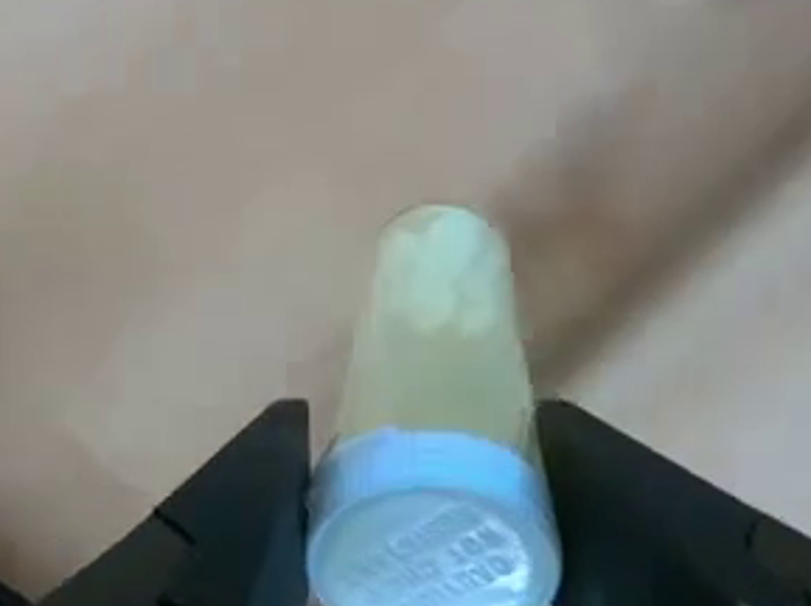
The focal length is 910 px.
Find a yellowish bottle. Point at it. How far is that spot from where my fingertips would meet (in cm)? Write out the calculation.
Where the fingertips would meet: pixel (423, 450), depth ≈ 11.0 cm
Yellowish bottle: pixel (433, 554), depth ≈ 9.2 cm
Forward = object depth − fingertip depth = 9.2 − 11.0 = -1.8 cm
Right of the fingertips ≈ -0.1 cm
Down from the fingertips ≈ 0.8 cm
Distance = √(forward² + right² + down²) = √((-1.8)² + (-0.1)² + 0.8²) = 2.0 cm
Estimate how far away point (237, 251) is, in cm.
26.1
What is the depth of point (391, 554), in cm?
9.3
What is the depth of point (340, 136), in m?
0.250
